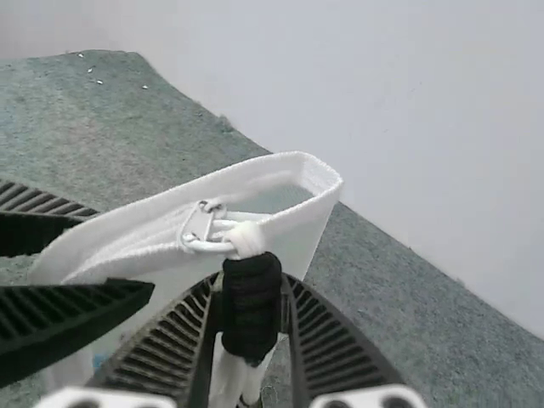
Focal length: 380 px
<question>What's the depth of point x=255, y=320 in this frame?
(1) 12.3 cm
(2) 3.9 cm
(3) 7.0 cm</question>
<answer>(1) 12.3 cm</answer>
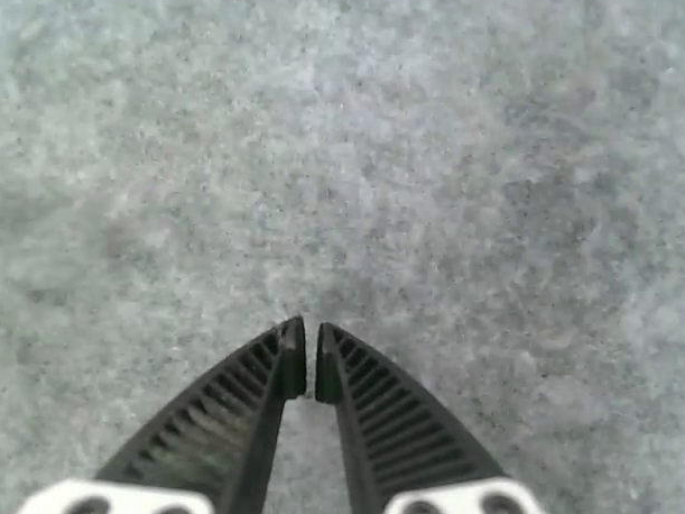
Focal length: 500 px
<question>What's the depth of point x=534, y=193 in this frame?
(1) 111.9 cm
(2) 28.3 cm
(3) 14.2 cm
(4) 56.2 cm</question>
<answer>(3) 14.2 cm</answer>
